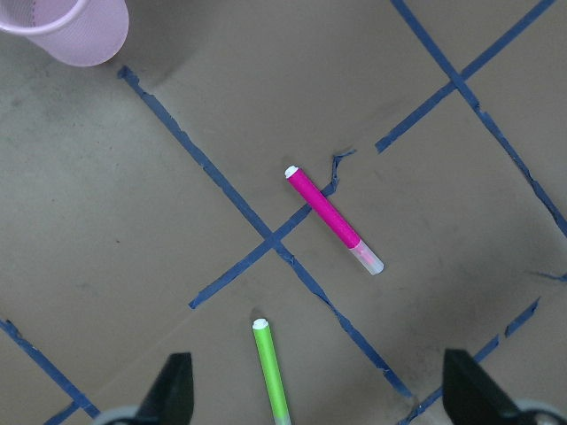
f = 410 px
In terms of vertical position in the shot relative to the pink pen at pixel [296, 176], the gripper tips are further down.
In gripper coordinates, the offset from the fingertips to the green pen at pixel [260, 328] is 3.6 cm to the left, 7.3 cm down and 22.6 cm forward.
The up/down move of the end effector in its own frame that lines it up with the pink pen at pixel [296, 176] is 7.1 cm up.
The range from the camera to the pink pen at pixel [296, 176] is 38.4 cm.
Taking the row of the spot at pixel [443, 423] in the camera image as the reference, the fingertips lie above it.
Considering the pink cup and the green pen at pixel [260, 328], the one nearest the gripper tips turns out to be the green pen.
